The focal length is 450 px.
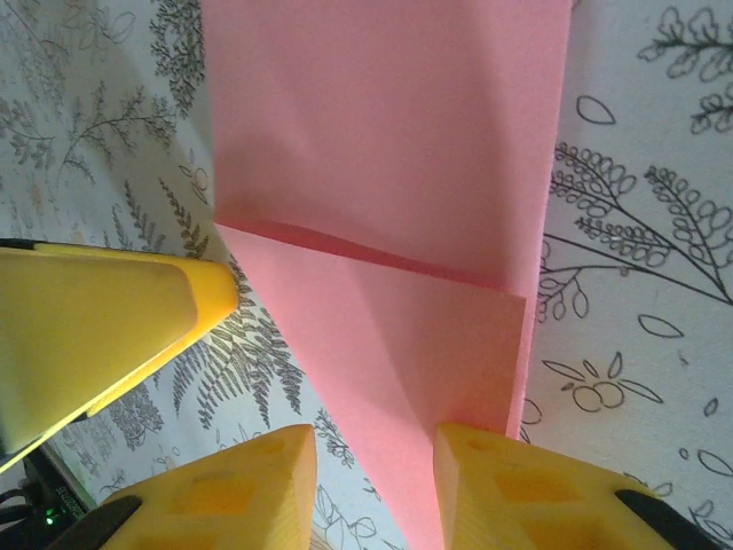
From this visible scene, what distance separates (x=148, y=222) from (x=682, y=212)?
17.5cm

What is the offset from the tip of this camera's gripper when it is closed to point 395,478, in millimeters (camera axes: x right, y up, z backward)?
(6, -18, -24)

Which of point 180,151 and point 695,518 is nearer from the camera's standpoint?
point 695,518

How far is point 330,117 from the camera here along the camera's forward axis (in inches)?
4.14

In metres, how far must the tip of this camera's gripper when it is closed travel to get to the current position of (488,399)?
0.03

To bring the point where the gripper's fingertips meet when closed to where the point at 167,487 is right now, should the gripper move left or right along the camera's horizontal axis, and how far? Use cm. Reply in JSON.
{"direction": "left", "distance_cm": 3.1}

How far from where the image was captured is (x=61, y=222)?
24.0 cm

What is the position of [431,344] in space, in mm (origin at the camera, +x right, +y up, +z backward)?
(14, -15, -99)

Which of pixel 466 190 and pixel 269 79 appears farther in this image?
pixel 269 79

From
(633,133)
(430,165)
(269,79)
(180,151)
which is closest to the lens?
(633,133)

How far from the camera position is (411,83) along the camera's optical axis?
91mm

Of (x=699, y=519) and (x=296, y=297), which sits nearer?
(x=699, y=519)

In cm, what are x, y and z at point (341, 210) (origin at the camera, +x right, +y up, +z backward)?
(-0.7, 1.6, -10.9)

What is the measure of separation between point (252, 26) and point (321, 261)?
2.49 inches

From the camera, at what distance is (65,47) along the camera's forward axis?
0.19m

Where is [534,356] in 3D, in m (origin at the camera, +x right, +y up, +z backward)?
(0.032, -0.016, -0.088)

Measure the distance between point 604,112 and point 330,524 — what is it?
0.14 meters

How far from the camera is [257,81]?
11.7cm

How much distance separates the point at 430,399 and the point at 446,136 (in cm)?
5.7

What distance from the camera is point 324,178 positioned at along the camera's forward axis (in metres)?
0.11

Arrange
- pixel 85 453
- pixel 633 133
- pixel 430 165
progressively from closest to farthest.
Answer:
1. pixel 633 133
2. pixel 430 165
3. pixel 85 453

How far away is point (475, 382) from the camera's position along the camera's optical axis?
9.3cm

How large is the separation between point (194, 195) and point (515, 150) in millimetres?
113

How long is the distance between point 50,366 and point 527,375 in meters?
0.09

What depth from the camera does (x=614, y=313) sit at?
0.08m

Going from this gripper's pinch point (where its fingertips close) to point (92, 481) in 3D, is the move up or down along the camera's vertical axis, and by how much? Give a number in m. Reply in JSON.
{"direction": "down", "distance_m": 0.108}

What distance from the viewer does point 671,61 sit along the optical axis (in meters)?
0.07
